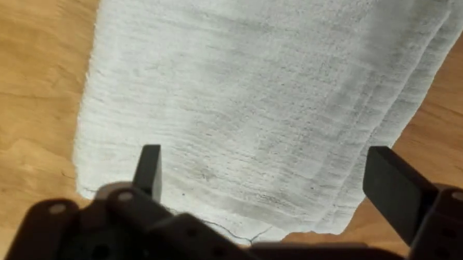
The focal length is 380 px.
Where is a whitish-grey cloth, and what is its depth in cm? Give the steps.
Position in the image: (275, 38)
Opposite edges: (95, 33), (405, 124)
Size in the image = √((405 - 95)² + (124 - 33)²) = 323 px
Real size ≈ 21.7 cm
Depth = focal length × real size / size in the image = 380 × 21.7 / 323 = 25.5 cm
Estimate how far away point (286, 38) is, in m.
0.244
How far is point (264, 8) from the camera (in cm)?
23.7
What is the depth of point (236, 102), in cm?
26.6
